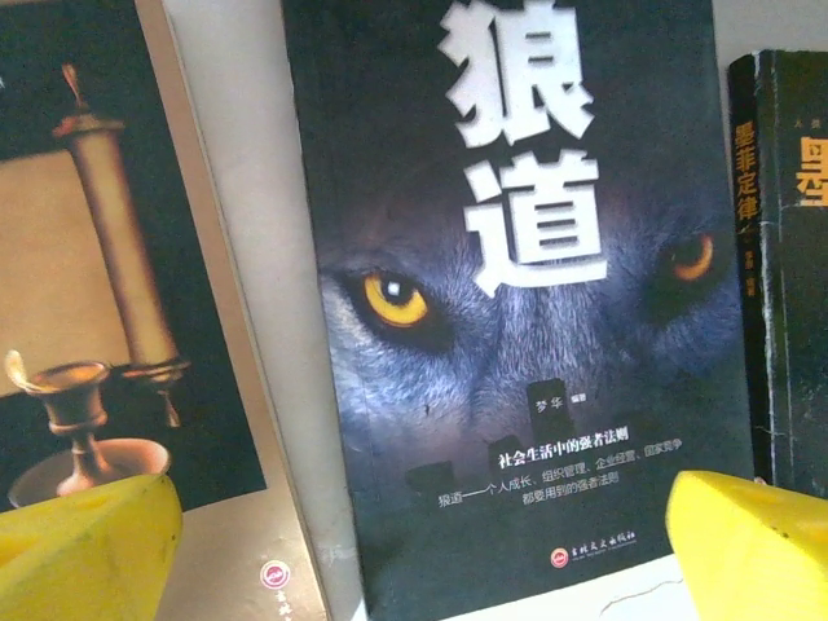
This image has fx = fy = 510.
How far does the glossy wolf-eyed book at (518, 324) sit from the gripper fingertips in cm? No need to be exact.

8

